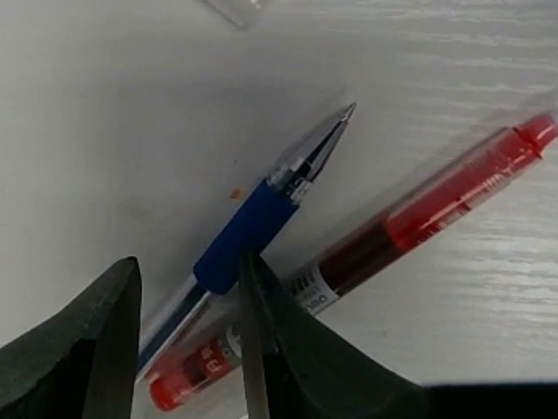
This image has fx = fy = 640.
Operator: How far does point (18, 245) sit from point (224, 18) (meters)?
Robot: 0.081 m.
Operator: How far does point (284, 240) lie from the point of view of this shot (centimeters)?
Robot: 15.2 cm.
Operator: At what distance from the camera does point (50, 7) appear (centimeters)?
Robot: 13.8 cm.
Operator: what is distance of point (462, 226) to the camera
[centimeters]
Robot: 14.5 cm.
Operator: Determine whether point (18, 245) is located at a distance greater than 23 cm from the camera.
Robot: No.
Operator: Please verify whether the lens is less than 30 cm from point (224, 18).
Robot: Yes.
